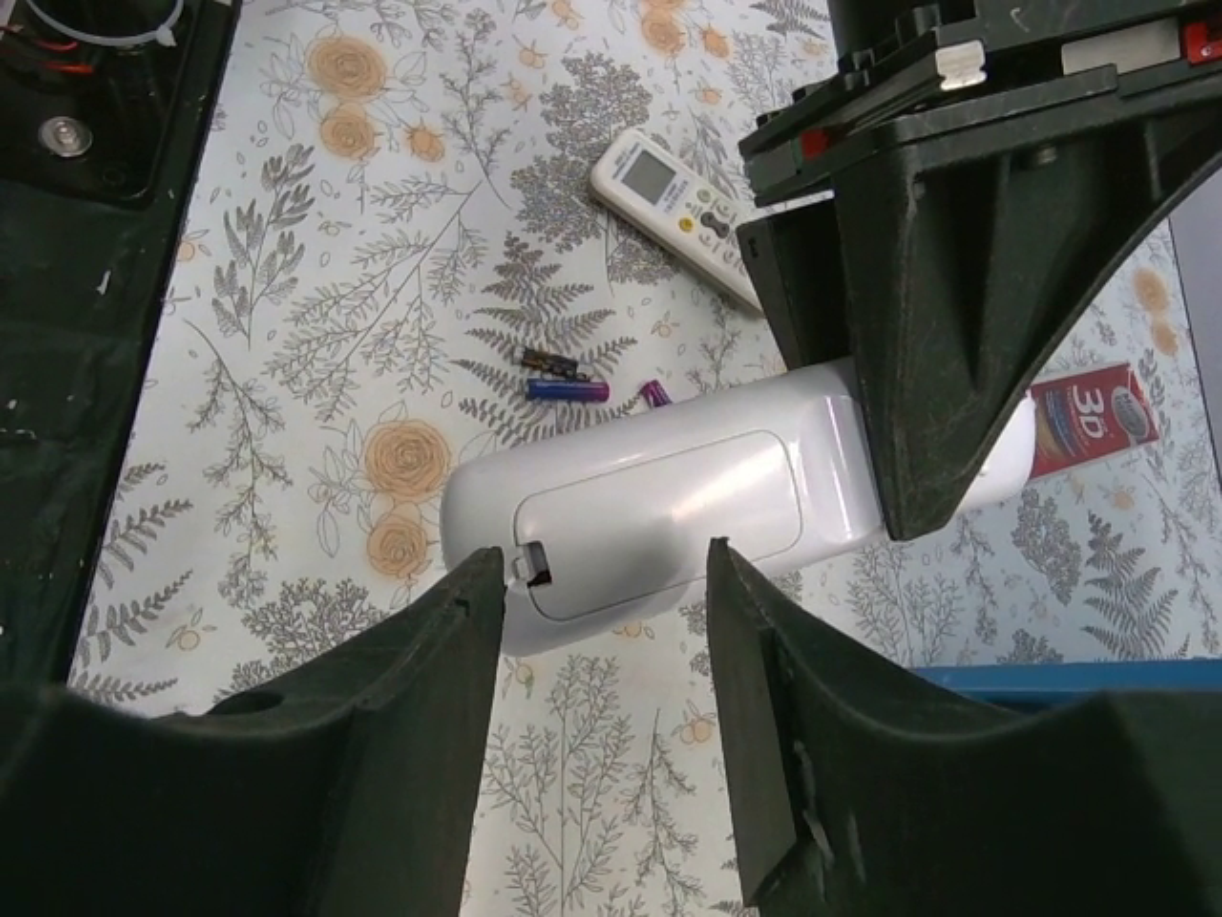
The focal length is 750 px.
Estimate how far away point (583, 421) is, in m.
0.387
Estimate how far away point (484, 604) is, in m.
0.123
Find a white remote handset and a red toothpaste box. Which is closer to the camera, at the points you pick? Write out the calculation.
White remote handset: at (638, 180), depth: about 41.1 cm
Red toothpaste box: at (1093, 415), depth: about 47.2 cm
Comparison: 41.1 < 47.2
Closer: white remote handset
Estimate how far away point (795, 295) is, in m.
0.181
